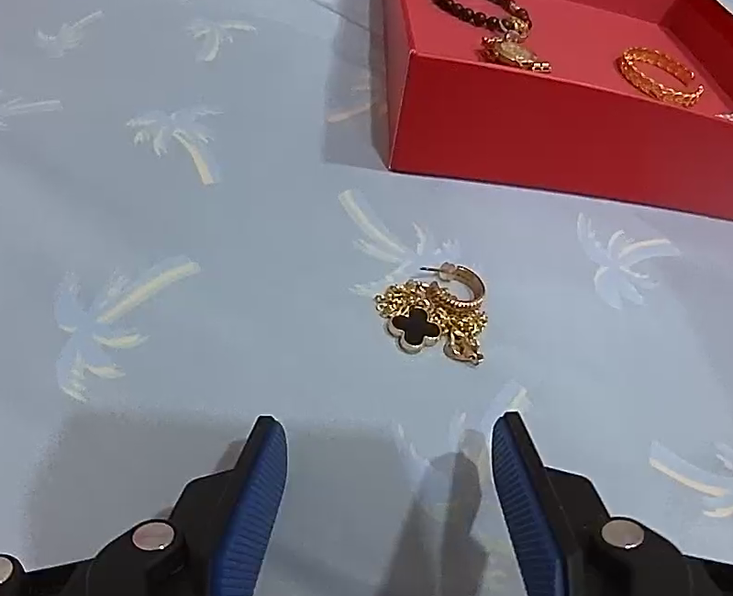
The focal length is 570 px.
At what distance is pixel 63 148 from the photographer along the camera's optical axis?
0.19m

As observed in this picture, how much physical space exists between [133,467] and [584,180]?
7.20 inches

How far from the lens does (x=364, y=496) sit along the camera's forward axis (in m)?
0.13

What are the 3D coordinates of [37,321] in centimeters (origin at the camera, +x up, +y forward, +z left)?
(-0.7, 14.2, 9.5)

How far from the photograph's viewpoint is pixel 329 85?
0.784 feet

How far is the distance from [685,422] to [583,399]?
0.117 feet

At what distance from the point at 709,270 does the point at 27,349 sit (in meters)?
0.24

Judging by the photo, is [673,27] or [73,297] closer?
[73,297]

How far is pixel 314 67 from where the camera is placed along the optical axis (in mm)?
249

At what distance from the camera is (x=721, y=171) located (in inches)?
7.66

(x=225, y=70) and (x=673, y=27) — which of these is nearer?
(x=225, y=70)

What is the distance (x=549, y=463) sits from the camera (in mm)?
136

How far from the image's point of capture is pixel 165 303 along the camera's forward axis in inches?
6.03

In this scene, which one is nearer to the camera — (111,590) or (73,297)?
(111,590)

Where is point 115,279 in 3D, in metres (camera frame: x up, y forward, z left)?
(0.005, 0.156, 0.075)

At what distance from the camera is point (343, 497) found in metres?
0.12

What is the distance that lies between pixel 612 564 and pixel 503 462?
4.0cm

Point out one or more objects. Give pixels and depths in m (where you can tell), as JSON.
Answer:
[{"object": "red box", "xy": [616, 143], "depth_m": 0.188}, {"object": "dark bead bracelet", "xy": [478, 5]}, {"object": "gold bangle", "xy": [661, 74]}]
